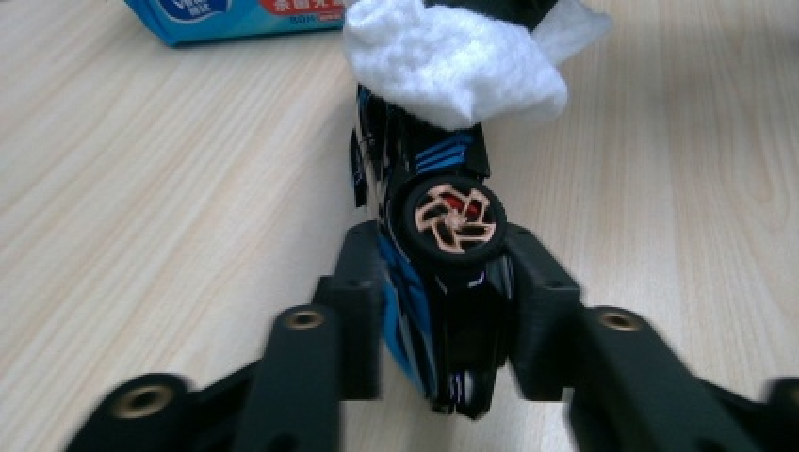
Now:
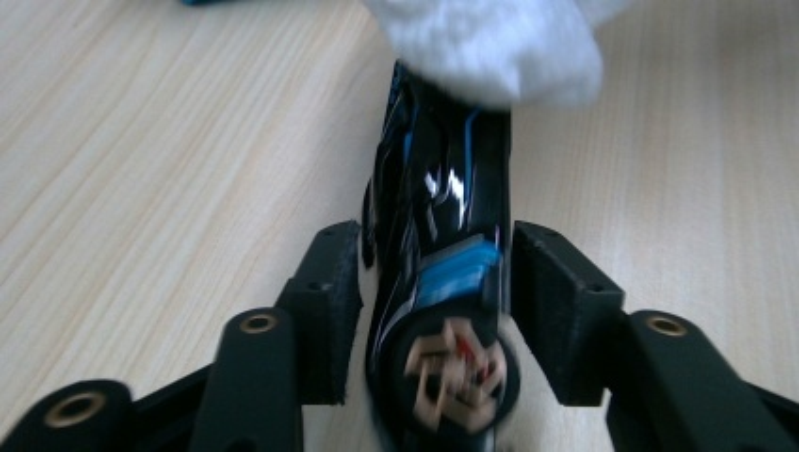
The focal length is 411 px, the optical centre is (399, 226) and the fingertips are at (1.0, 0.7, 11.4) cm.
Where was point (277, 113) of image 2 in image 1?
[249, 150]
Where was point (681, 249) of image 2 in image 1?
[639, 290]
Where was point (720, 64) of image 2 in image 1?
[668, 120]
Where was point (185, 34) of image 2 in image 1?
[164, 73]
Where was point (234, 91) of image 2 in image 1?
[208, 127]
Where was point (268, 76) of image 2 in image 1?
[243, 115]
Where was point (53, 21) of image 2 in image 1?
[33, 55]
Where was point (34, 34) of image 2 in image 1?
[11, 66]
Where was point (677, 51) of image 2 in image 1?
[630, 107]
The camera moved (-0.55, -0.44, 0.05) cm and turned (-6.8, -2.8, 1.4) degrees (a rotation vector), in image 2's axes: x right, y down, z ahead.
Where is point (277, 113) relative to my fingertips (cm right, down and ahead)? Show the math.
Match in image 1: (249, 150)
Lens distortion: small
Without the rotation = (249, 150) rotated by (6.8, 2.8, -1.4) degrees = (265, 103)
Disparity in x = 265 − 277 = -12 px
Pixels from centre = 265 − 399 = -134 px
Depth = (focal length × move right − pixels from centre × move ahead) / disparity = (411 × (-0.55) − (-134) × 0.05) / (-12) = (-226.05 − (-6.7)) / (-12) = -219.35 / (-12) = 18.3 cm
Right of the camera = (x − centre x) × depth / focal length = (277 − 399) × 18.3 / 411 = -5.4 cm
Down from the camera = (y − centre y) × depth / focal length = (113 − 226) × 18.3 / 411 = -5.0 cm
Offset = (right, down, depth) − fingertips = (-5.4, -5.0, 18.3) − (1.0, 0.7, 11.4) = (-6.4, -5.7, 6.9) cm
If I closed now, would that point be between the fingertips? no
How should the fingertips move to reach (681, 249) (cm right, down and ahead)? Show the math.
Match in image 1: (639, 290)
Lens distortion: small
Without the rotation = (639, 290) rotated by (6.8, 2.8, -1.4) degrees = (665, 236)
Disparity in x = 665 − 681 = -16 px
Pixels from centre = 665 − 399 = 266 px
Depth = (focal length × move right − pixels from centre × move ahead) / disparity = (411 × (-0.55) − 266 × 0.05) / (-16) = (-226.05 − 13.3) / (-16) = -239.35 / (-16) = 15.0 cm
Right of the camera = (x − centre x) × depth / focal length = (681 − 399) × 15.0 / 411 = 10.3 cm
Down from the camera = (y − centre y) × depth / focal length = (249 − 226) × 15.0 / 411 = 0.8 cm
Offset = (right, down, depth) − fingertips = (10.3, 0.8, 15.0) − (1.0, 0.7, 11.4) = (9.3, 0.1, 3.6) cm
If I closed now, would that point be between the fingertips? no
